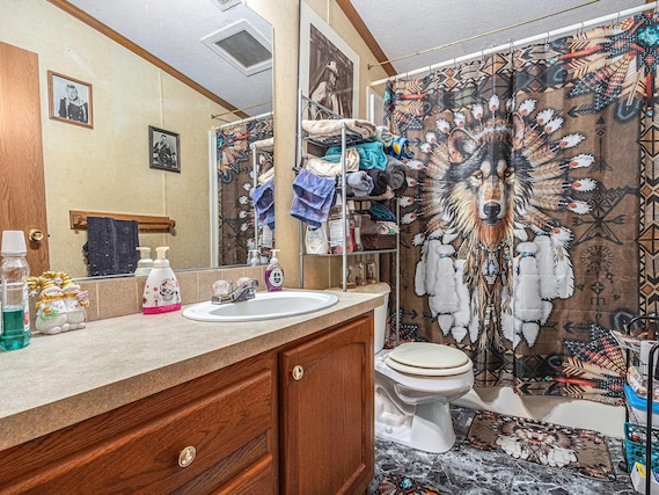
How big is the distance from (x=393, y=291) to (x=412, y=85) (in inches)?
51.8

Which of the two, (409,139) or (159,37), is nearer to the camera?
(159,37)

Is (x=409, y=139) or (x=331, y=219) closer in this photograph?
(x=331, y=219)

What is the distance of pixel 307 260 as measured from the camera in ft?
5.83

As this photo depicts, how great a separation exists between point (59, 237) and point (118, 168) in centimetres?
25

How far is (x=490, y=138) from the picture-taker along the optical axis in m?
1.81

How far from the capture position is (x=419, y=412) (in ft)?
5.53

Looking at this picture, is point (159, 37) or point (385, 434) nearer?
point (159, 37)

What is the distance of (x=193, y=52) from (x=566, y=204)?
1.86 metres

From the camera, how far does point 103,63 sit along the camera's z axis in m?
1.02

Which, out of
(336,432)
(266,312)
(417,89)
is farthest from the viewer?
(417,89)

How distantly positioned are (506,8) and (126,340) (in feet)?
8.11

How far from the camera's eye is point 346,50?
2044 mm

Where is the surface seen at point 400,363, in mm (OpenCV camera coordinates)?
(345, 561, 1603)

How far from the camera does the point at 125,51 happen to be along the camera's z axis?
1067 millimetres

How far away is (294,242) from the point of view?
66.9 inches

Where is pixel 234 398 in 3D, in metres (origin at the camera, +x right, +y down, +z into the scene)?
(-0.20, 0.32, 0.71)

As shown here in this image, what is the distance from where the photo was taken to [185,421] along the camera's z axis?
0.62m

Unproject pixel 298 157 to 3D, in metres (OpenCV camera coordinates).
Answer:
(-0.15, -0.45, 1.69)

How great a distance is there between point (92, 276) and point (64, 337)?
0.23 meters

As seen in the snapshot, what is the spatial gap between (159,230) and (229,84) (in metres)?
0.68

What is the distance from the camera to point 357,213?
1.84m

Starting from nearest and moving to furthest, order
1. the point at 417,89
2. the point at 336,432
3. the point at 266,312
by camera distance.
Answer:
the point at 336,432
the point at 266,312
the point at 417,89
